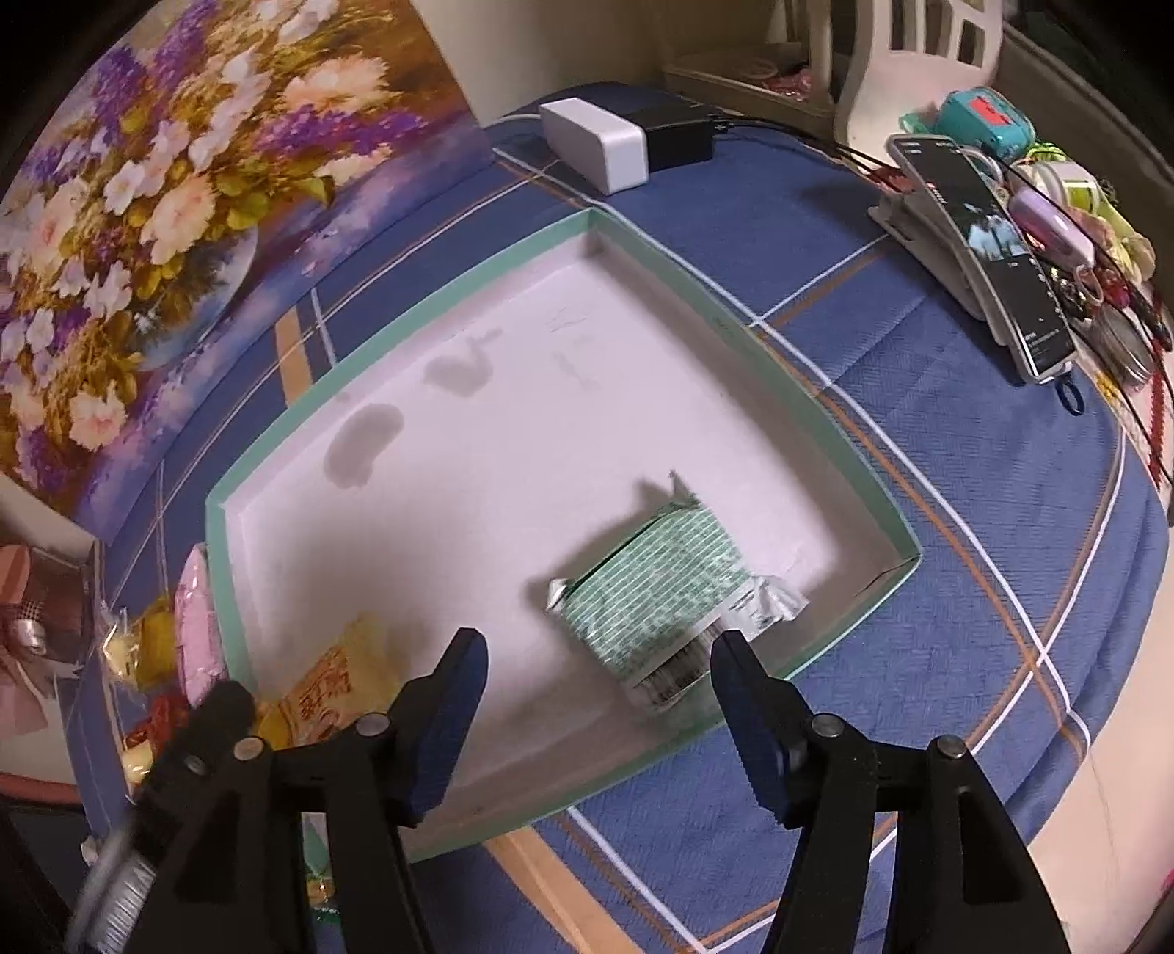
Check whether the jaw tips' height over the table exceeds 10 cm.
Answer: no
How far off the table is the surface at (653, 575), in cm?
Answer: The surface at (653, 575) is 3.0 cm above the table.
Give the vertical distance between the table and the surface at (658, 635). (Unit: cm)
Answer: Relative to the table, the height of the surface at (658, 635) is 2.9 cm.
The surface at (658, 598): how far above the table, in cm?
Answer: Relative to the table, the height of the surface at (658, 598) is 3.0 cm.
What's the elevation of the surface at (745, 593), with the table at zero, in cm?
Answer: The surface at (745, 593) is 3.1 cm above the table.
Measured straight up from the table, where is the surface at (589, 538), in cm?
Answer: Measured up from the table, the surface at (589, 538) is at 0.0 cm.
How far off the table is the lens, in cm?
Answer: The lens's height over the table is 17.4 cm.
